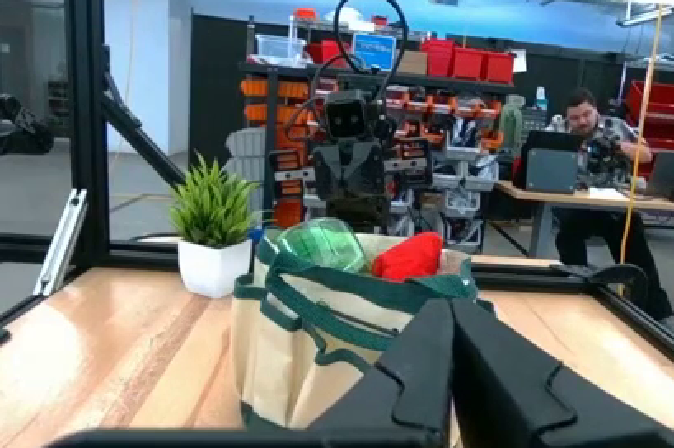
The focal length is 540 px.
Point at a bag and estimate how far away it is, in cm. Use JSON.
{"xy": [320, 317], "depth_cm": 35.3}
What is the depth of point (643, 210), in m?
2.355
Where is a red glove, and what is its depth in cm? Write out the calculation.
Pixel: (409, 261)
Edge pixels: (375, 263), (440, 251)
Size in pixels = √((440 - 375)² + (263 - 251)²) = 66 px
Actual size ≈ 5.2 cm
Distance from the camera = focal length × actual size / size in pixels = 540 × 5.2 / 66 = 42.5 cm
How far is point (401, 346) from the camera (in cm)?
8.1
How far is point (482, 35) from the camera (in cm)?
520.8
